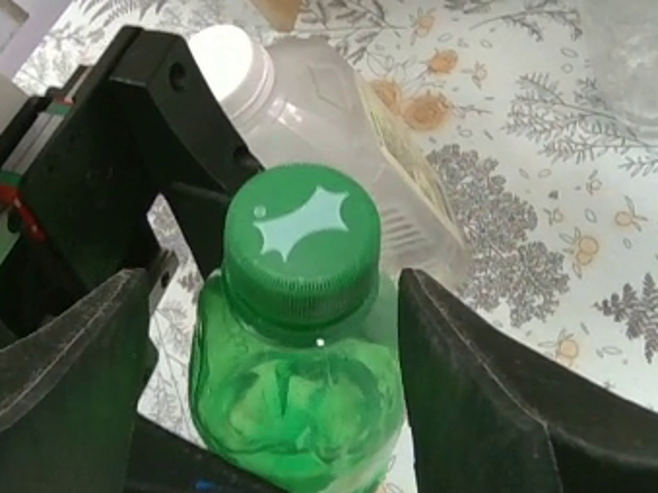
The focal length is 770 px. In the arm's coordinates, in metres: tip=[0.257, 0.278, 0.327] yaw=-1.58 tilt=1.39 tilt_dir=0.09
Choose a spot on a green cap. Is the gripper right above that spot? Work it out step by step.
Green cap: pixel (301, 259)
Going straight down, the gripper lands at: (566, 479)
Gap right in the image ≈ 0.011 m (measured parallel to the ground, though from here the point appears left of the landing spot)
Gap up in the image ≈ 0.001 m
Image right, in the arm's axes = (cos(yaw), sin(yaw)) = (cos(-1.58), sin(-1.58)) = (-0.009, -1.000)
Image up, in the arm's axes = (-sin(yaw), cos(yaw)) = (1.000, -0.009)
Move = gap right × image right + gap up × image up = 0.011 × (-0.009, -1.000) + 0.001 × (1.000, -0.009) = (0.001, -0.011) m
Target = tip + move = (0.257, 0.278) + (0.001, -0.011) = (0.258, 0.267) m
Length of the move = √(0.001² + (-0.011)²) = 0.011 m
Lined up (within 0.02 m)? 0.011 < 0.02, so yes
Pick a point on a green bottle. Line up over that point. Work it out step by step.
Green bottle: pixel (297, 385)
Going straight down, the gripper lands at: (566, 479)
Gap right in the image ≈ -0.009 m
Gap up in the image ≈ -0.011 m (measured parallel to the ground, though from here the point appears above the landing spot)
Image right, in the arm's axes = (cos(yaw), sin(yaw)) = (cos(-1.58), sin(-1.58)) = (-0.009, -1.000)
Image up, in the arm's axes = (-sin(yaw), cos(yaw)) = (1.000, -0.009)
Move = gap right × image right + gap up × image up = -0.009 × (-0.009, -1.000) + (-0.011) × (1.000, -0.009) = (-0.011, 0.009) m
Target = tip + move = (0.257, 0.278) + (-0.011, 0.009) = (0.246, 0.287) m
Length of the move = √((-0.011)² + 0.009²) = 0.014 m
Already lined up (within 0.02 m)? 0.014 < 0.02, so yes
